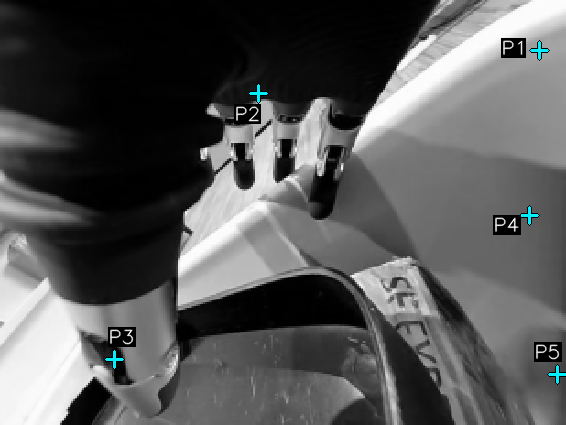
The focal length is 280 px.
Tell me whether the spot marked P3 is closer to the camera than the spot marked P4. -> Yes.
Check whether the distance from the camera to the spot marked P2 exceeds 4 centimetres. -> Yes.
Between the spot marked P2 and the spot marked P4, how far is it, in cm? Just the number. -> 14.1
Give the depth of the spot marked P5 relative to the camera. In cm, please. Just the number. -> 14.1
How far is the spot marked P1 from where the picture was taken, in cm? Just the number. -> 10.3
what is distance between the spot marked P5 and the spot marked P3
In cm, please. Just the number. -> 20.6
